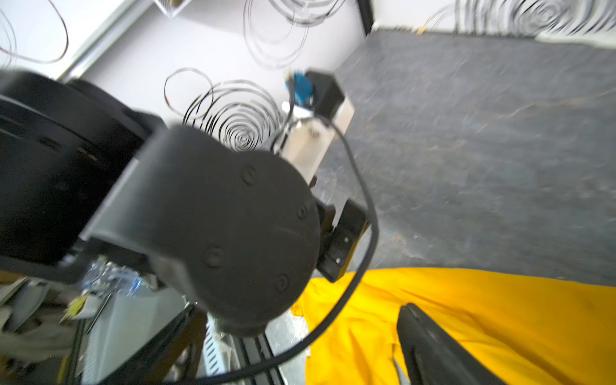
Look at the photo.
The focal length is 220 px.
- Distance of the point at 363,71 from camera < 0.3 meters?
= no
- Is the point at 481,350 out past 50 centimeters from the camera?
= no
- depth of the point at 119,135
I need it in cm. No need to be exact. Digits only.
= 10
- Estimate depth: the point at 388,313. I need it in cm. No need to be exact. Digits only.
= 30
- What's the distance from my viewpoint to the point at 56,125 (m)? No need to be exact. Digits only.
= 0.09
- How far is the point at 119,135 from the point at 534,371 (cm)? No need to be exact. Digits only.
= 39
